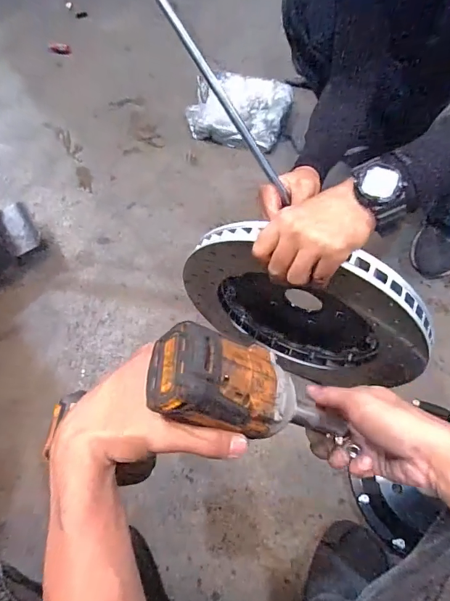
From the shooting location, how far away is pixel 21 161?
1.032 metres

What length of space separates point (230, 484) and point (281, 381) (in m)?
0.450

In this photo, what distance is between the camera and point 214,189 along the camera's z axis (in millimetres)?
965

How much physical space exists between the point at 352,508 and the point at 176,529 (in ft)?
0.963

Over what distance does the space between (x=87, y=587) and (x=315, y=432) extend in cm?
22.4

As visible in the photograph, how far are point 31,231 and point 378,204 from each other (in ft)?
2.464

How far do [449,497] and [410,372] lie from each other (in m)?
0.243

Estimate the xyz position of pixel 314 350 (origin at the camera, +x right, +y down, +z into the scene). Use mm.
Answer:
(159, 89, 669)

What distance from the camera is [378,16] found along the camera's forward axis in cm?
57.2

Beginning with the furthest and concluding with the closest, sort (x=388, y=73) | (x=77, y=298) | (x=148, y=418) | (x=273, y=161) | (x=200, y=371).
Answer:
(x=273, y=161) → (x=77, y=298) → (x=388, y=73) → (x=148, y=418) → (x=200, y=371)

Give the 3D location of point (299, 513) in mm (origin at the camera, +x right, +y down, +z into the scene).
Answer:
(126, 357, 635)

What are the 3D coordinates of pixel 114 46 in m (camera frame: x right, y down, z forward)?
(-0.387, -0.893, 1.327)

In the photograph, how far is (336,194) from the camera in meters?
0.400

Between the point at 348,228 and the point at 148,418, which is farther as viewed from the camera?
the point at 348,228

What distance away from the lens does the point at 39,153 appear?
41.15 inches

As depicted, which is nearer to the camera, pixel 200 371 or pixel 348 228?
pixel 200 371

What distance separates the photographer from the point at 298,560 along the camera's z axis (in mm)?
602

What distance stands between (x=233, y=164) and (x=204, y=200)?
13.8 centimetres

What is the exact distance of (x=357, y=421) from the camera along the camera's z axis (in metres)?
0.325

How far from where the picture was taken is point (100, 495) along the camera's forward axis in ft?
0.904

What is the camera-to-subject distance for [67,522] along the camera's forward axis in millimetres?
265

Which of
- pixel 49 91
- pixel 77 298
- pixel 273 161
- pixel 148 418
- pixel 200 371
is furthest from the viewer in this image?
pixel 49 91

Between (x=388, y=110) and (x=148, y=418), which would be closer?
(x=148, y=418)
